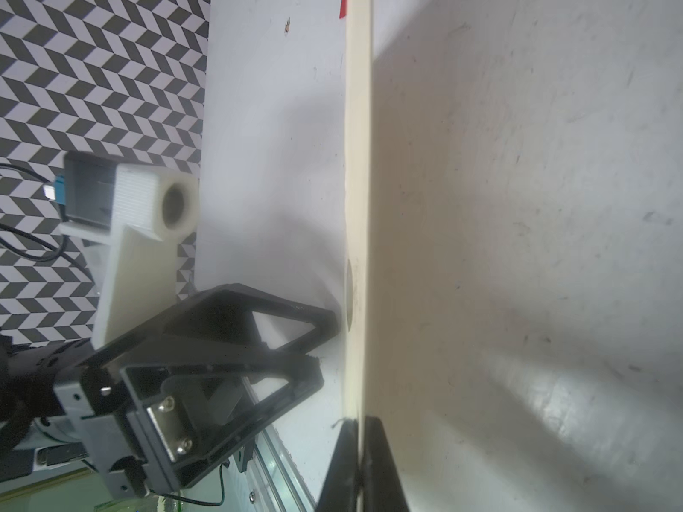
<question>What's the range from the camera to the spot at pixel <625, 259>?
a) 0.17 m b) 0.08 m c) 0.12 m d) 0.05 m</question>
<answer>b</answer>
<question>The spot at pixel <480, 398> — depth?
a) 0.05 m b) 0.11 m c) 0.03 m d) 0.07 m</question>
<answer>b</answer>
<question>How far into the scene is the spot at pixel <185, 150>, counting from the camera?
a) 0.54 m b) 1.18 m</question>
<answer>a</answer>
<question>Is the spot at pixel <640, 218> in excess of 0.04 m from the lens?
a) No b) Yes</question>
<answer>b</answer>
